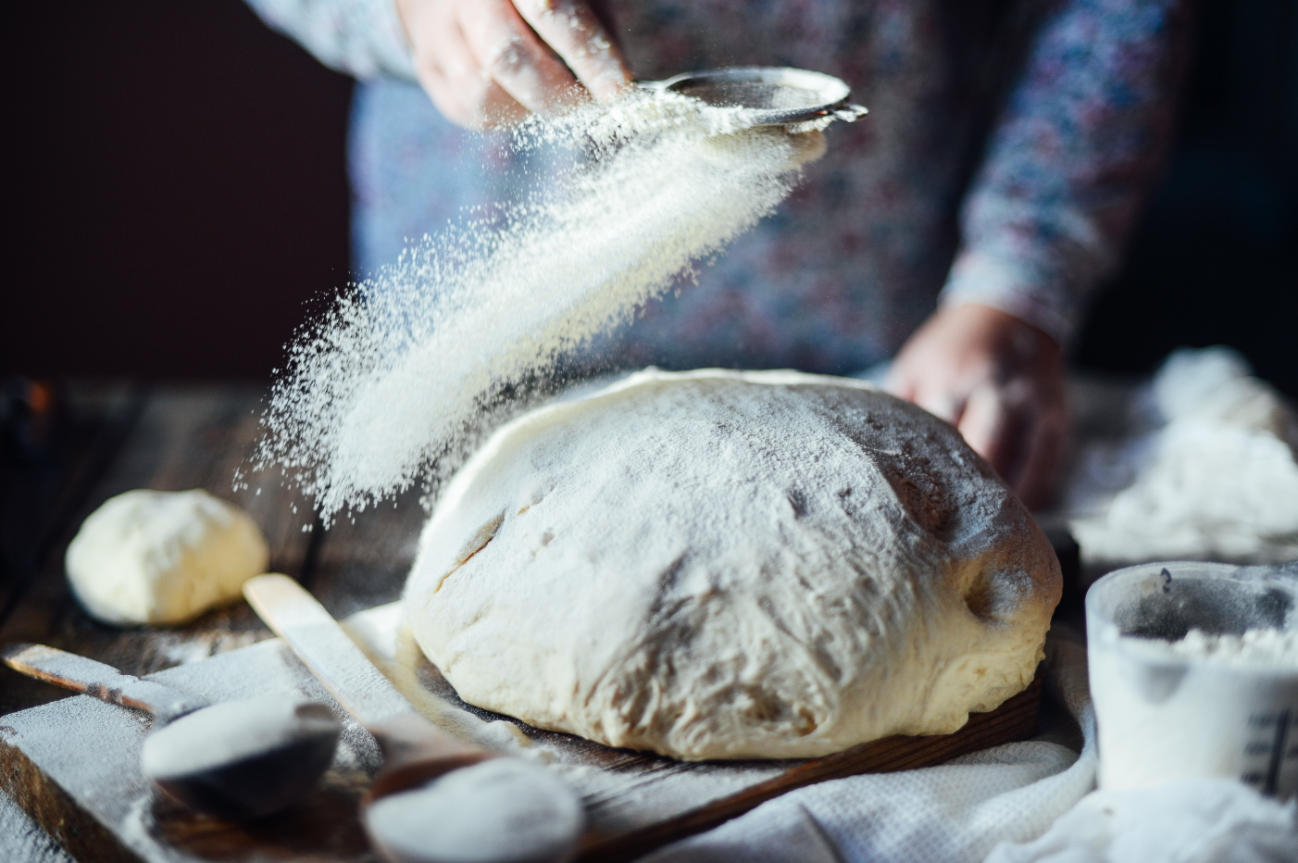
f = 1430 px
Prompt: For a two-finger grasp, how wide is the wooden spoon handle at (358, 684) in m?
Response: 0.019 meters

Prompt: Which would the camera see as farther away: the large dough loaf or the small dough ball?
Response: The small dough ball

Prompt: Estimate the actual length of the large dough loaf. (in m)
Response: 0.241 meters

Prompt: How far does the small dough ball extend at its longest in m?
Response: 0.095 meters

